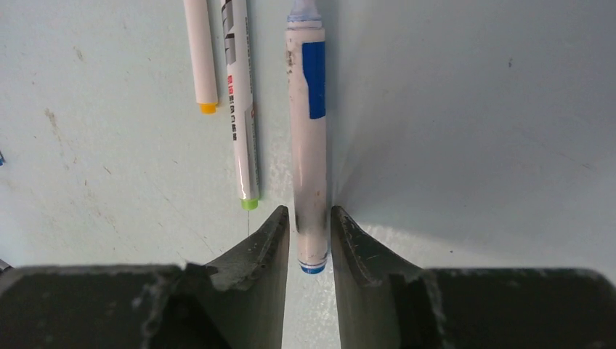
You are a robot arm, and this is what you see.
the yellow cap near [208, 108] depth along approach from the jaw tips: 0.04m.
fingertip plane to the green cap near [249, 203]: 0.01m.
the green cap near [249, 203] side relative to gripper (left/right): Left.
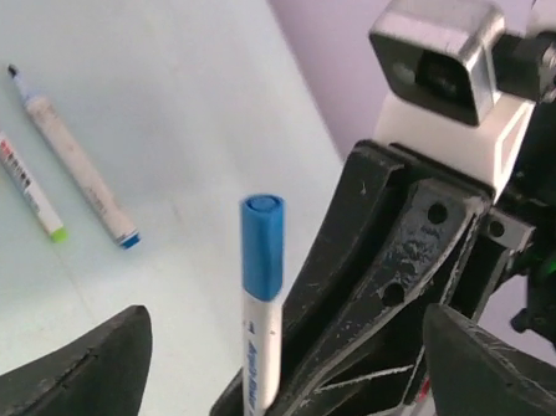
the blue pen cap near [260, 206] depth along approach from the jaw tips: 0.02m.
